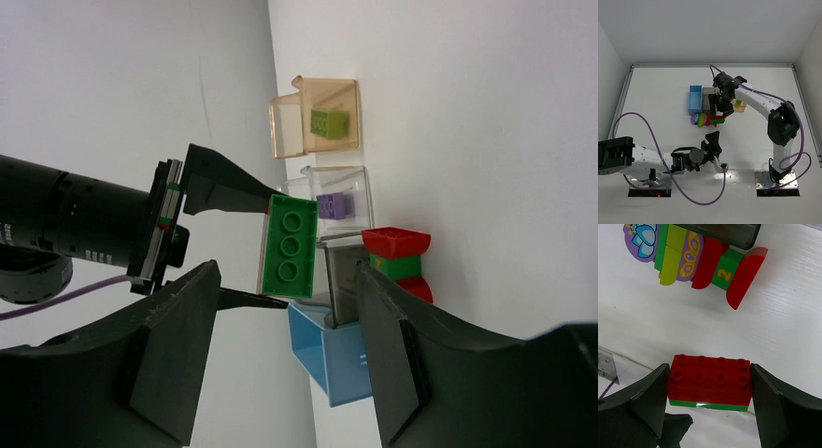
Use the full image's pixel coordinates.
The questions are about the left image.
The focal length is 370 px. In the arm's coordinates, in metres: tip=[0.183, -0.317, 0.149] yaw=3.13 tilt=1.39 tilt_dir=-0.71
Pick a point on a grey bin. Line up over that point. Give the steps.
Grey bin: pixel (340, 278)
Going straight down, the gripper lands at: (559, 246)
Error right in the image ~ -0.174 m
Error up in the image ~ -0.070 m
Image right, in the arm's axes = (cos(yaw), sin(yaw)) = (cos(3.13), sin(3.13)) = (-1.000, 0.012)
Image up, in the arm's axes = (-sin(yaw), cos(yaw)) = (-0.012, -1.000)
Move = error right * image right + error up * image up = -0.174 * (-1.000, 0.012) + (-0.070) * (-0.012, -1.000) = (0.175, 0.068) m
New position = tip + move = (0.183, -0.317) + (0.175, 0.068) = (0.358, -0.249) m
Length of the move = sqrt(0.175**2 + 0.068**2) = 0.188 m
Already lined up (within 0.02 m)? 0.188 >= 0.02, so no
